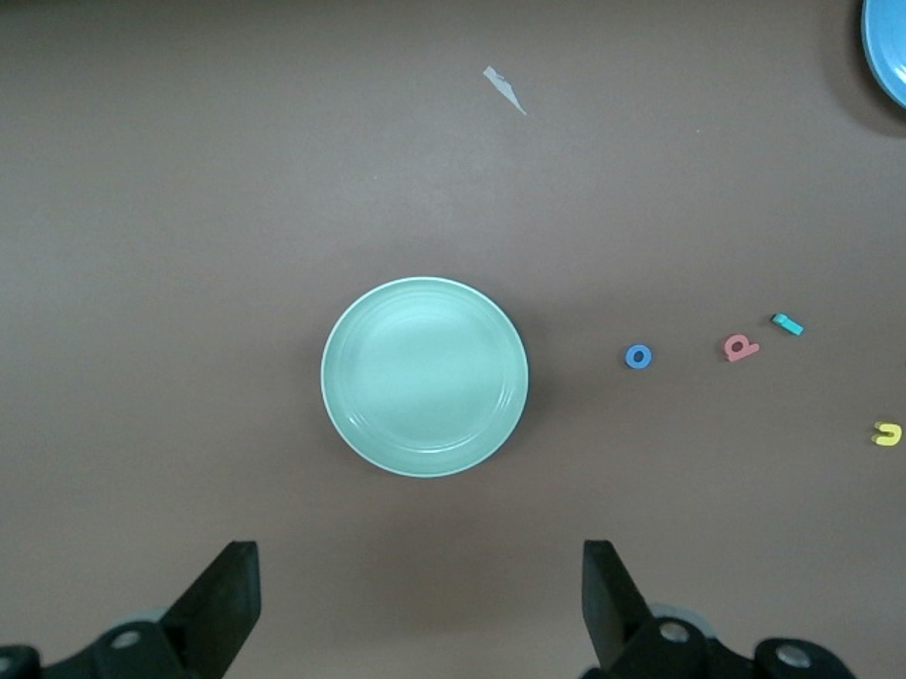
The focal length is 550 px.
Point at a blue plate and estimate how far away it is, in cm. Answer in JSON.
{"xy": [879, 55], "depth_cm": 48.3}
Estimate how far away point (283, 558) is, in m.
0.586
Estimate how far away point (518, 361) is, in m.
0.525
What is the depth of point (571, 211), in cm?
52.2
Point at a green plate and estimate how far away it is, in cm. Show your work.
Position in the image: (422, 367)
Edges: (322, 376), (527, 376)
Size in pixels = 527 − 322 = 205 px
Physical size ≈ 19.6 cm
Depth = focal length × physical size ÷ size in pixels = 550 × 19.6 ÷ 205 = 52.6 cm
